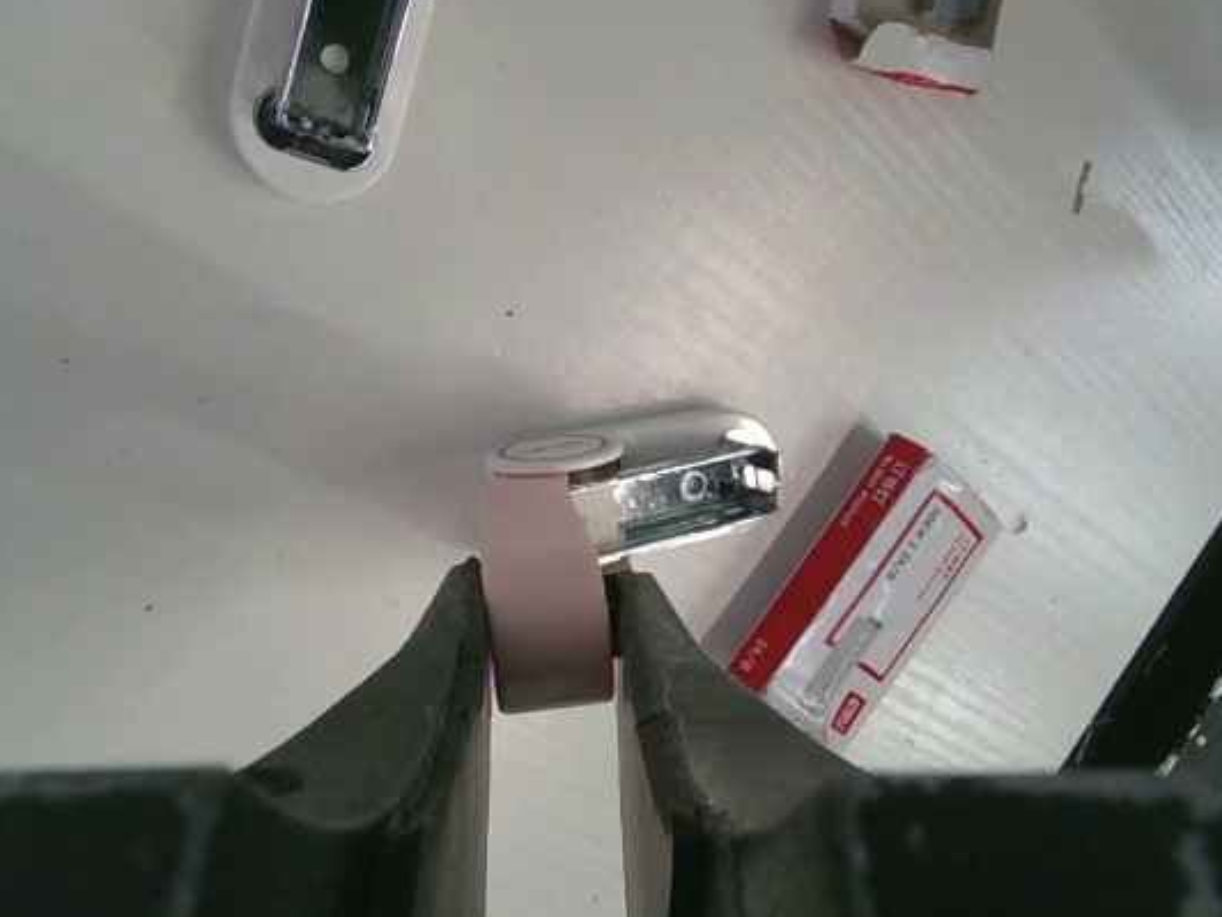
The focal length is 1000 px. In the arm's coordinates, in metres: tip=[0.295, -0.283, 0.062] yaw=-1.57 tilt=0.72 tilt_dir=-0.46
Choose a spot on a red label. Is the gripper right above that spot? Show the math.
Red label: at (885, 479)
Going straight down, the gripper lands at: (467, 501)
Offset right in the image ≈ 0.093 m
Offset up in the image ≈ -0.003 m
Image right, in the arm's axes = (cos(yaw), sin(yaw)) = (cos(-1.57), sin(-1.57)) = (0.001, -1.000)
Image up, in the arm's axes = (-sin(yaw), cos(yaw)) = (1.000, 0.001)
Move = offset right × image right + offset up × image up = 0.093 × (0.001, -1.000) + (-0.003) × (1.000, 0.001) = (-0.003, -0.093) m
Target = tip + move = (0.295, -0.283) + (-0.003, -0.093) = (0.292, -0.376) m
Distance to move = √((-0.003)² + (-0.093)²) = 0.093 m
Lined up (within 0.02 m)? 0.093 ≥ 0.02, so no
